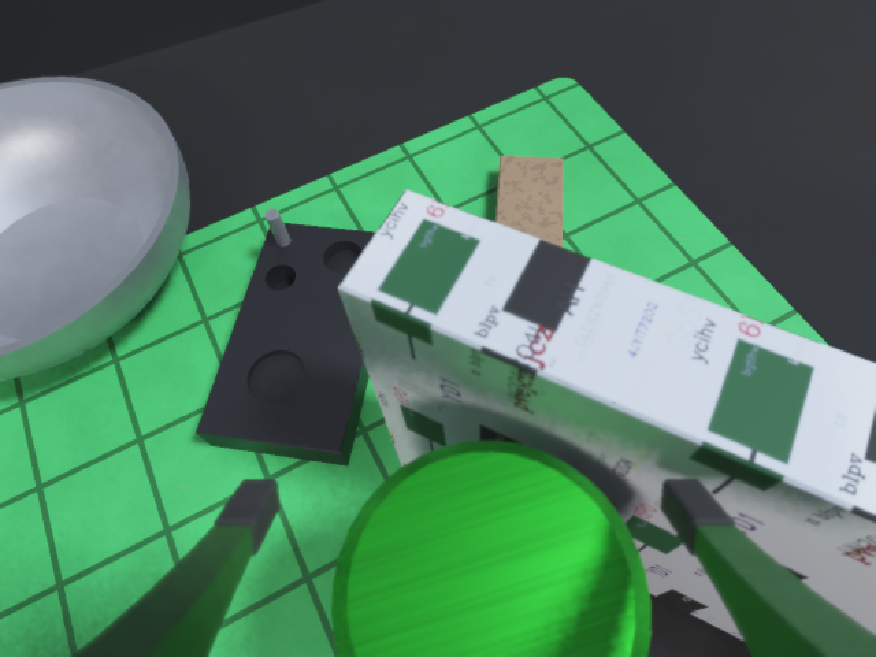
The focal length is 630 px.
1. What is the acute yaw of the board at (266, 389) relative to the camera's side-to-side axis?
81°.
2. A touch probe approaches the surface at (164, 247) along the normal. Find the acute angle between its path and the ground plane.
5°.
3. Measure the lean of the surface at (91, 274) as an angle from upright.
90°.
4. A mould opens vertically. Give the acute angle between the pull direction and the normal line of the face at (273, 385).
0°.
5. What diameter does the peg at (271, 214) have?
7 mm.
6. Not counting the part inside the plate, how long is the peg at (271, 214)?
20 mm.
